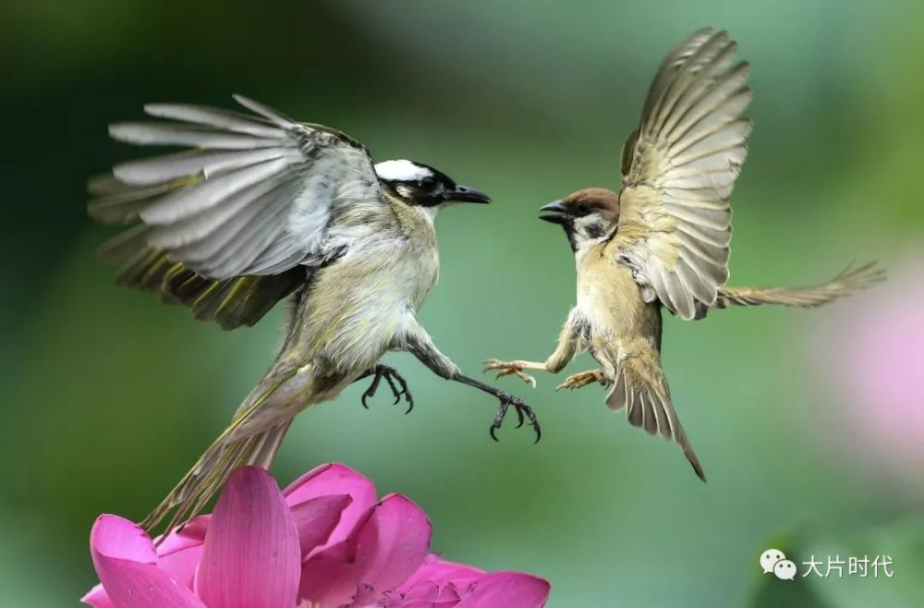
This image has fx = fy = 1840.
* **farther item, the pink lotus flower at (294, 553) vs point (749, 365):** Point (749, 365)
* **the bird with white head patch at (274, 251) distance to camera:** 72.6 cm
* **shallower of point (664, 114) and point (784, 445):** Point (664, 114)
* **point (204, 362) depth:** 106.3 cm
* **point (664, 114) / the bird with white head patch at (274, 251) distance:** 17.0 cm
